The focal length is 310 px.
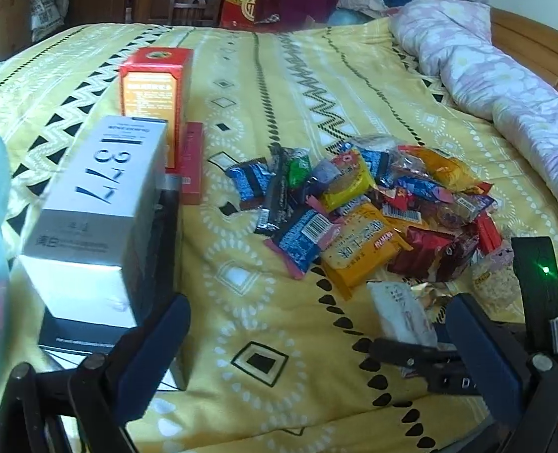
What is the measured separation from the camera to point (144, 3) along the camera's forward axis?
4.882ft

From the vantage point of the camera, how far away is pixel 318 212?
330 millimetres

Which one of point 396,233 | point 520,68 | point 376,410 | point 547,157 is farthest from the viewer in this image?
point 520,68

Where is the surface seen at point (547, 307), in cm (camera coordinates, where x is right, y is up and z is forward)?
(16.7, -5.5, 13.2)

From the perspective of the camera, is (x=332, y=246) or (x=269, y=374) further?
(x=332, y=246)

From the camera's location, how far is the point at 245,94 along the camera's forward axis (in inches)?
23.86

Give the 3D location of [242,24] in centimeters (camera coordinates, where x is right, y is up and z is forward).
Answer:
(-24.1, 113.3, 144.0)

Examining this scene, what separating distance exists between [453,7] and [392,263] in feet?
3.922

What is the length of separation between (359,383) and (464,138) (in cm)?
66.2

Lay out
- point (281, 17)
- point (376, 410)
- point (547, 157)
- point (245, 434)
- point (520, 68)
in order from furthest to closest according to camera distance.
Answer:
point (281, 17), point (520, 68), point (547, 157), point (376, 410), point (245, 434)

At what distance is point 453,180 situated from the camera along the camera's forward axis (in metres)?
0.353

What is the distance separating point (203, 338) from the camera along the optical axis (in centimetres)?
24.4

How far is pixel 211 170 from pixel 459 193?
14.34 inches

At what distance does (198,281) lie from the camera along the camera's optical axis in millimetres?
289

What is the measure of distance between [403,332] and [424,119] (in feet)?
2.138

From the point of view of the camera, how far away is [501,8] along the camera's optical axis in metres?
0.910

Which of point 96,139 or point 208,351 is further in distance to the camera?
point 208,351

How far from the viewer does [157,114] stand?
1.021 ft

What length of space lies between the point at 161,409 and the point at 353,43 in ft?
4.543

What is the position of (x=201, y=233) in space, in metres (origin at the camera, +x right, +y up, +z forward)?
(-0.086, -0.009, 0.332)

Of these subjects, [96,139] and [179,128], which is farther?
[179,128]

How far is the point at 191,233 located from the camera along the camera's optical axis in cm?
33.0

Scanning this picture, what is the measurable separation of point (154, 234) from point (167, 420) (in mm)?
144
